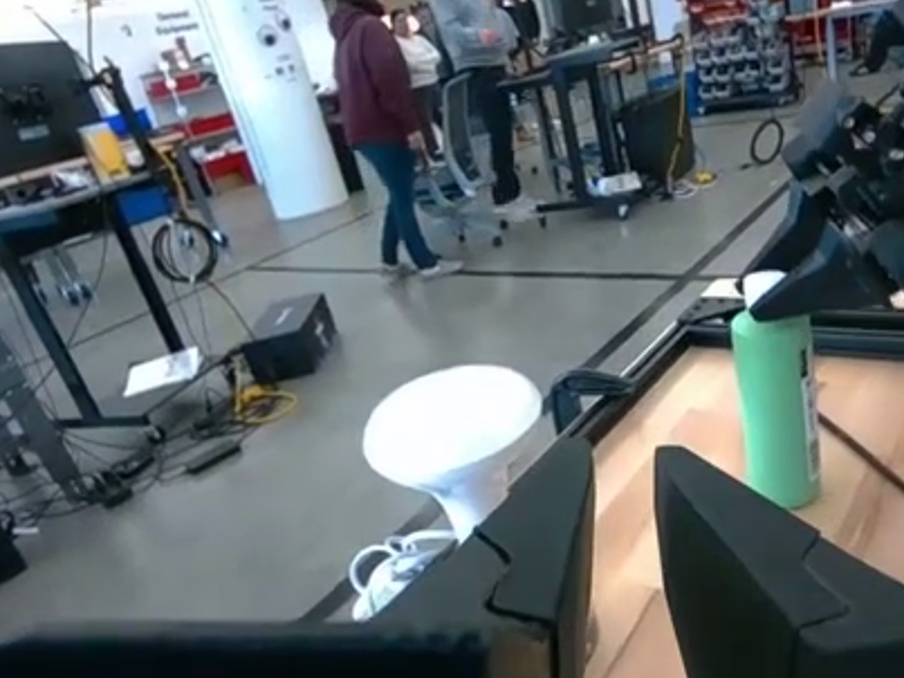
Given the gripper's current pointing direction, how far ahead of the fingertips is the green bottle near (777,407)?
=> 0.326 meters along the approach axis.
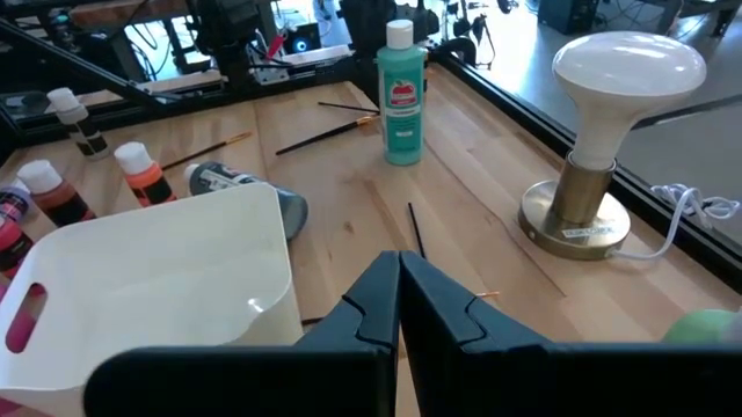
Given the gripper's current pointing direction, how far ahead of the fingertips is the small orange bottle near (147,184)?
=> 0.263 meters along the approach axis.
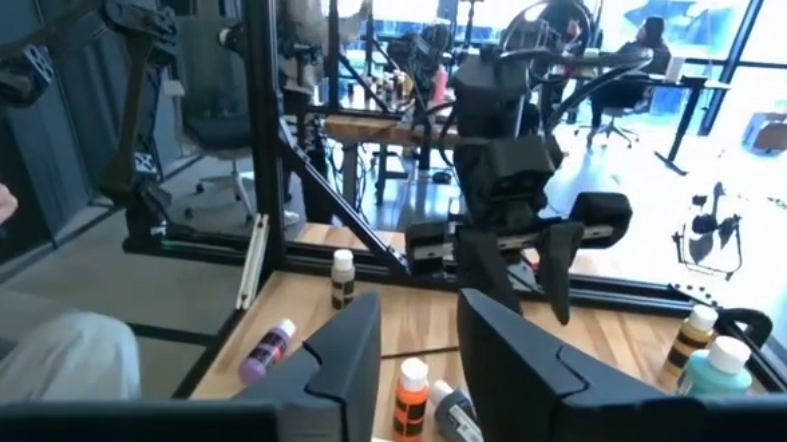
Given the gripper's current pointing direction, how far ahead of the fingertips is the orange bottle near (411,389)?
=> 0.260 meters along the approach axis.
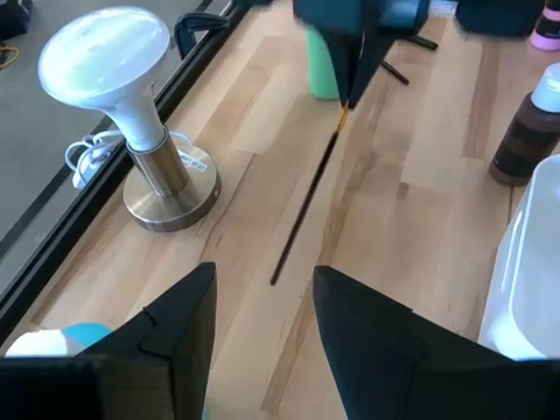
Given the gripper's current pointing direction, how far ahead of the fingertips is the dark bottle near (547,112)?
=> 0.170 meters along the approach axis.
